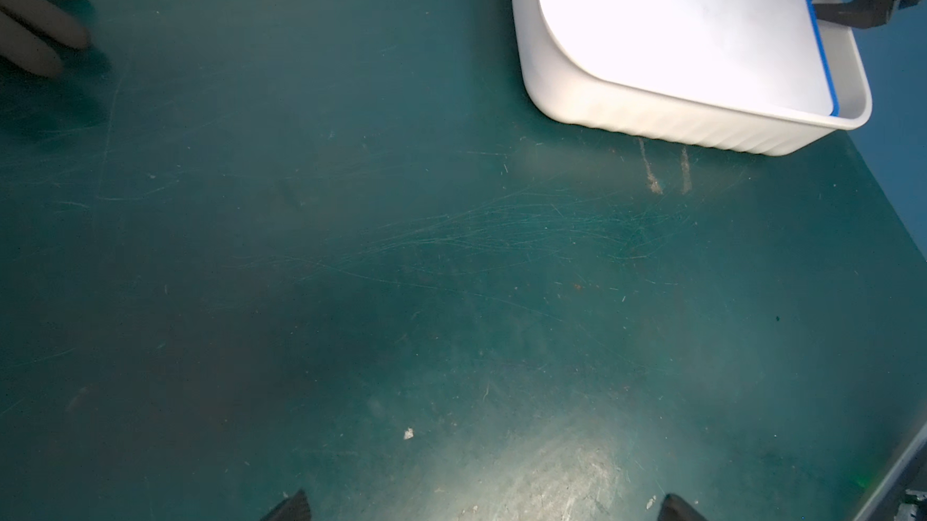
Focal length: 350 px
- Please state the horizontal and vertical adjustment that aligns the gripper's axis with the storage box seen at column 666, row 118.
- right by 6.3 in, up by 3.1 in
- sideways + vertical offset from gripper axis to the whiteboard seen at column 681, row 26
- right by 7.4 in, up by 5.9 in
